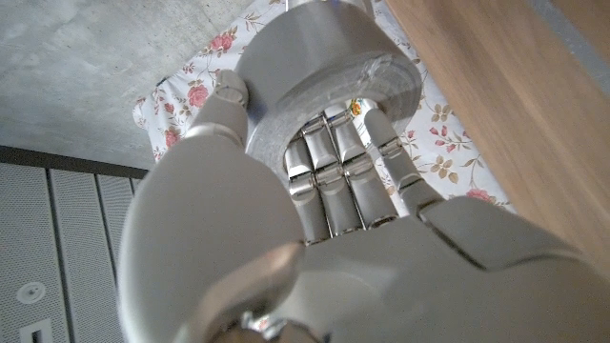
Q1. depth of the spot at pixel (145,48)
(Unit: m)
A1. 0.834 m

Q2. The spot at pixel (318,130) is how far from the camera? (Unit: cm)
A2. 12.0 cm

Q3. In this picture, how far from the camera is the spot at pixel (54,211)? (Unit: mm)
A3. 1159 mm

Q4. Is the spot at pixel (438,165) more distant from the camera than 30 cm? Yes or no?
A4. Yes

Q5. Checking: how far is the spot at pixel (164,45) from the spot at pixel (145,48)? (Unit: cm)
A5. 6.9 cm

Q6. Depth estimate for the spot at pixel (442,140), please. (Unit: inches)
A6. 19.8 in

